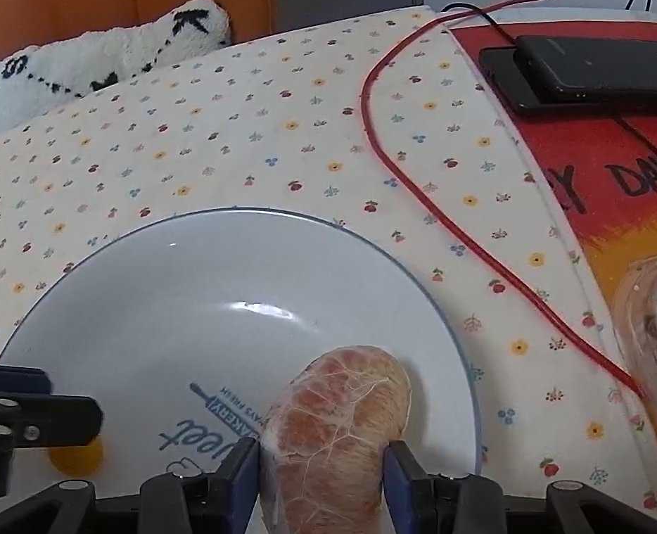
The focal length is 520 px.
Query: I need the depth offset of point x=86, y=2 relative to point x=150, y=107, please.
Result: 0.256 meters
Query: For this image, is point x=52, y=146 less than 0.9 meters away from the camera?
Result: yes
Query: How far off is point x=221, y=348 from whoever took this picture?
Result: 0.226 meters
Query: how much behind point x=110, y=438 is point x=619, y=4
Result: 0.227 meters
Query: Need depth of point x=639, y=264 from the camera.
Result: 0.197 meters
